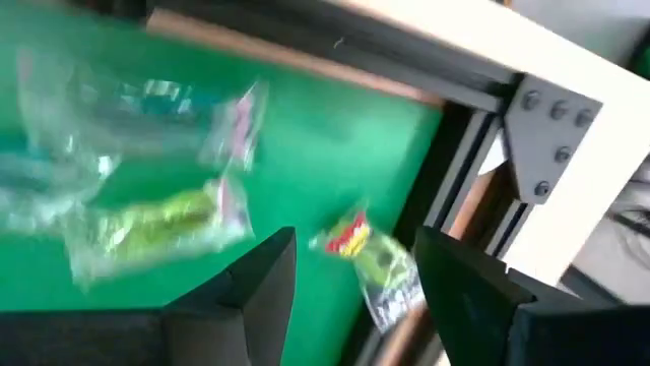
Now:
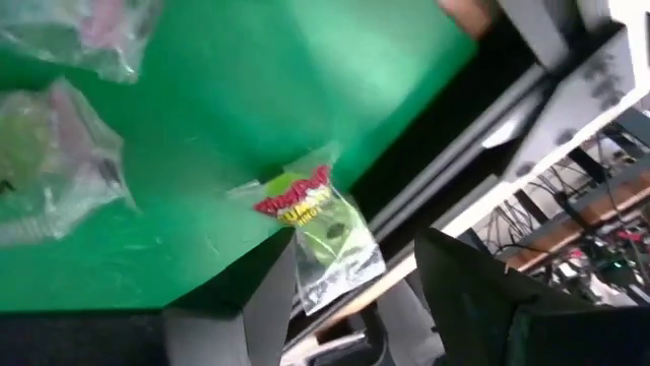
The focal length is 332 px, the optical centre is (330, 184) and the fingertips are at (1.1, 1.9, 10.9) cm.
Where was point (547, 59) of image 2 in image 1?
[491, 108]
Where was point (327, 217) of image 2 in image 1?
[373, 248]
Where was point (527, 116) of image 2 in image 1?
[504, 143]
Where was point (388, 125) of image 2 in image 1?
[402, 178]
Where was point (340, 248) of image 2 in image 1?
[388, 270]
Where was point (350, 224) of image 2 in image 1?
[393, 254]
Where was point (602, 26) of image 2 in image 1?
[512, 78]
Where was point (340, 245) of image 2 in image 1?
[388, 268]
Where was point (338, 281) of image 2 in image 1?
[396, 298]
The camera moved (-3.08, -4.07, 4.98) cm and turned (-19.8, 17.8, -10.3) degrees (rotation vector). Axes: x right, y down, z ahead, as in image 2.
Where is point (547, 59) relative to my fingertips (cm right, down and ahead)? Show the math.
In image 1: (491, 108)
Lens distortion: small
With the camera's turn undone = (491, 108) rotated by (19.8, -17.8, 10.3) degrees = (410, 11)
Disparity in x = 410 - 547 = -137 px
Pixels from centre = 410 - 330 = 80 px
Depth = (focal length · move right - pixels from centre · move ahead) / disparity = (332 · (-3.08) - 80 · 4.98) / (-137) = (-1022.56 - 398.4) / (-137) = -1420.96 / (-137) = 10.4 cm
Right of the camera = (x - centre x) · depth / focal length = (547 - 330) · 10.4 / 332 = 6.8 cm
Down from the camera = (y - centre y) · depth / focal length = (59 - 184) · 10.4 / 332 = -3.9 cm
From the fingertips = (right, down, depth) - fingertips = (6.8, -3.9, 10.4) - (1.1, 1.9, 10.9) = (5.7, -5.8, -0.5) cm
Between the fingers? no
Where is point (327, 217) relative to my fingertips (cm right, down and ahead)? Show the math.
In image 1: (373, 248)
Lens distortion: small
With the camera's turn undone = (373, 248) rotated by (19.8, -17.8, 10.3) degrees = (267, 129)
Disparity in y = 129 - 217 = -88 px
Pixels from centre = 129 - 184 = -55 px
Depth = (focal length · move down - pixels from centre · move ahead) / disparity = (332 · (-4.07) - (-55) · 4.98) / (-88) = (-1351.24 - (-273.9)) / (-88) = -1077.34 / (-88) = 12.2 cm
Right of the camera = (x - centre x) · depth / focal length = (327 - 330) · 12.2 / 332 = -0.1 cm
Down from the camera = (y - centre y) · depth / focal length = (217 - 184) · 12.2 / 332 = 1.2 cm
From the fingertips = (right, down, depth) - fingertips = (-0.1, 1.2, 12.2) - (1.1, 1.9, 10.9) = (-1.2, -0.7, 1.3) cm
Between the fingers? no
